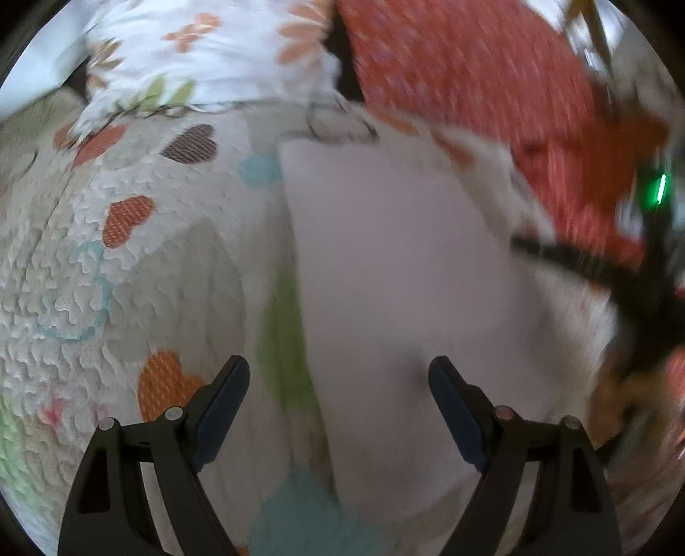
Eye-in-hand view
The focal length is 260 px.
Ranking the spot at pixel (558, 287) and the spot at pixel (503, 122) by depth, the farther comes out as the spot at pixel (503, 122).
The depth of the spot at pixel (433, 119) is 44.1 centimeters.
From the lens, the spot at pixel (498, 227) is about 30.8 centimeters away.
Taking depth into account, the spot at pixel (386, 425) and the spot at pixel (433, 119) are 54.9 centimeters apart.
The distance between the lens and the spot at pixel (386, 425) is 14.7 centimeters.
